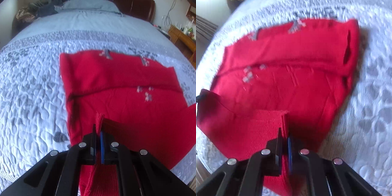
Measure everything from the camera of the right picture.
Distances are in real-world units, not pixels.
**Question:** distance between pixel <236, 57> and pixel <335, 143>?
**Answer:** approximately 360 millimetres

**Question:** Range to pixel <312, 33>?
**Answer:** approximately 228 millimetres

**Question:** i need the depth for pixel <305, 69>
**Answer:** approximately 201 millimetres

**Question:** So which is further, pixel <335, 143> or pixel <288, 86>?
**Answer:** pixel <288, 86>

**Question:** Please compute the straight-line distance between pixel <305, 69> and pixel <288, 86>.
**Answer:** approximately 47 millimetres

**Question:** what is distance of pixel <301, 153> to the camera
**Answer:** approximately 74 millimetres

